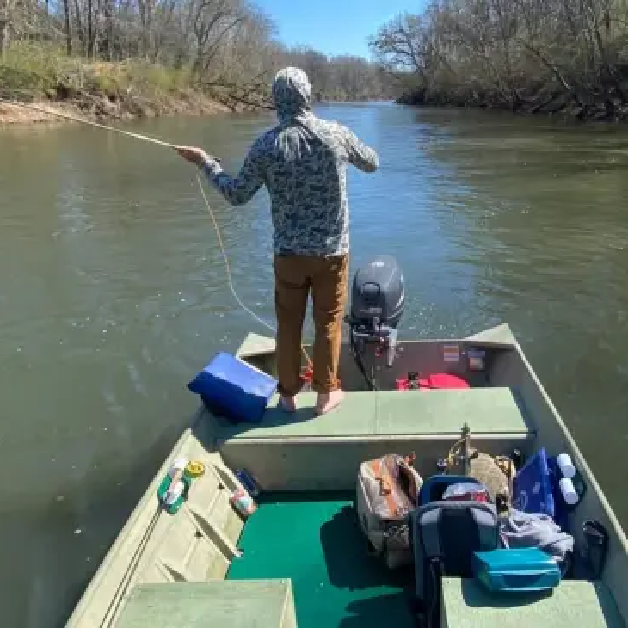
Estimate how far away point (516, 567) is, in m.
3.20
